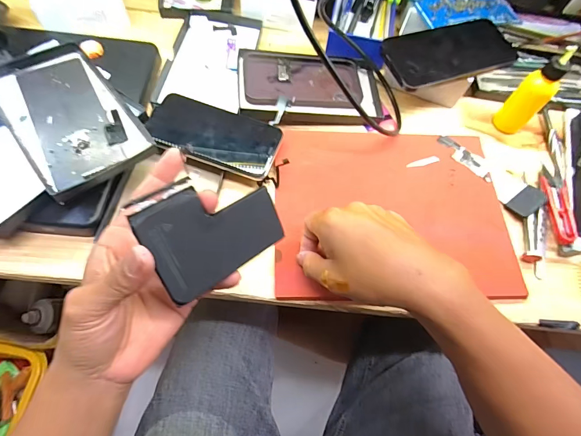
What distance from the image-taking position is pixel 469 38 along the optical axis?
0.403 metres

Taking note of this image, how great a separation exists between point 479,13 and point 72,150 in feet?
1.669

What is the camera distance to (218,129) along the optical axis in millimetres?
363

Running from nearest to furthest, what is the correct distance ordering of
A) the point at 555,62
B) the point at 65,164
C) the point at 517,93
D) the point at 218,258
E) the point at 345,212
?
the point at 218,258
the point at 345,212
the point at 65,164
the point at 555,62
the point at 517,93

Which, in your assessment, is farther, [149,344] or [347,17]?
[347,17]

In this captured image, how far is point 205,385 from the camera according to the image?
375mm

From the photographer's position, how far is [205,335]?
1.309ft

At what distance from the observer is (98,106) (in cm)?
34.2

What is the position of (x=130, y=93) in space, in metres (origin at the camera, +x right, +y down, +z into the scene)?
(-0.182, -0.142, 0.381)

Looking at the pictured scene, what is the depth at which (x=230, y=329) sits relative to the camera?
40.2cm

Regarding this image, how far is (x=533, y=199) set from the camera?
36.9 cm

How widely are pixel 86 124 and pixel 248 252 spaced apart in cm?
22.5

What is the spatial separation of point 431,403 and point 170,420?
0.321 m

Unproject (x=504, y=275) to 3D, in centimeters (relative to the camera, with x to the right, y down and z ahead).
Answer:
(21.7, 5.8, 34.0)

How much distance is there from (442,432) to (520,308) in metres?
0.200

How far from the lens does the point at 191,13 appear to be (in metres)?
0.456

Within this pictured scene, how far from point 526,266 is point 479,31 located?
28.3cm

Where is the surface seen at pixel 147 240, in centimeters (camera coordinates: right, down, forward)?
(-8.2, 1.3, 19.2)

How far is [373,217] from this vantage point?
0.872ft

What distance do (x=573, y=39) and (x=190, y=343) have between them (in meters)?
0.662

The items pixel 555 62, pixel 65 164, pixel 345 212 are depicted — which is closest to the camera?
pixel 345 212

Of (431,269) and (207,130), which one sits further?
(207,130)

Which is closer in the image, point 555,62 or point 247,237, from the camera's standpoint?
point 247,237
